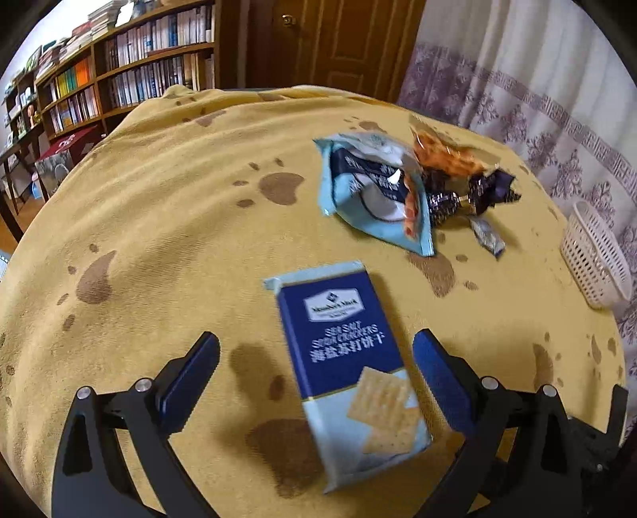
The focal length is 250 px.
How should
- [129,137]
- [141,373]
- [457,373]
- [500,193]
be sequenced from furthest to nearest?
[129,137], [500,193], [141,373], [457,373]

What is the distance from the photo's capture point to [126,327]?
0.110 meters

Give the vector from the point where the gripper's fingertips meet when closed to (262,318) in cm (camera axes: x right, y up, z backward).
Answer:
(-3.1, 0.3, -0.4)

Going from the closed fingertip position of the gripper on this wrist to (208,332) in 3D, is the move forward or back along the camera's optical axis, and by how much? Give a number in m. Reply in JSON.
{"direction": "back", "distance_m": 0.029}

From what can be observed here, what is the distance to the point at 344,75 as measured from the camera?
982 mm

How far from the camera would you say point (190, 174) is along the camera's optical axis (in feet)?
0.616

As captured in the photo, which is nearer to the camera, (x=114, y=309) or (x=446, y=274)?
(x=114, y=309)

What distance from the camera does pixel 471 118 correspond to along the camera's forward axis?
65.0cm

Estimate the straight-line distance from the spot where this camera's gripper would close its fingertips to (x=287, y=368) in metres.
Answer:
0.028

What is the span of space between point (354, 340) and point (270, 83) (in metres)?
1.372

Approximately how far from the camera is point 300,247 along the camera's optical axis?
16.7 centimetres

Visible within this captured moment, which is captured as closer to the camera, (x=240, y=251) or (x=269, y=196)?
(x=240, y=251)

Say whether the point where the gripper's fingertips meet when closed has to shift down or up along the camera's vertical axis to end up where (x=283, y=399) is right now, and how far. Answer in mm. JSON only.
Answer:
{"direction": "down", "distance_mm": 35}

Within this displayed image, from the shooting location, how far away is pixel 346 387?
10.2 cm

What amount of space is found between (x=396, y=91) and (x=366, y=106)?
96.7 centimetres

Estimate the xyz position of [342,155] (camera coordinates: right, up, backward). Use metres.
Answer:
(0.019, 0.076, -0.162)

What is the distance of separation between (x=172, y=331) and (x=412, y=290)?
15.4 cm

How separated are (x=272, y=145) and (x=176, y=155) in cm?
10.2

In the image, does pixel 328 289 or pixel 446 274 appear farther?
pixel 446 274

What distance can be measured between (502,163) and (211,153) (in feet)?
1.609

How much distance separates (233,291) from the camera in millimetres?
141

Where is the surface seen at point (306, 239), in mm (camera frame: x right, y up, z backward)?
(-7, 17, -172)

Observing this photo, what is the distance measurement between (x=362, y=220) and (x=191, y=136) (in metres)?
0.211

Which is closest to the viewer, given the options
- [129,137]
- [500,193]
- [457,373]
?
[457,373]

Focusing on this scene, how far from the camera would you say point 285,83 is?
40.55 inches

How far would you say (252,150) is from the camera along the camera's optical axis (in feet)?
0.732

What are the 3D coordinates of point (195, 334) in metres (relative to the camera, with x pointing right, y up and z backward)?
(-0.068, -0.040, -0.121)
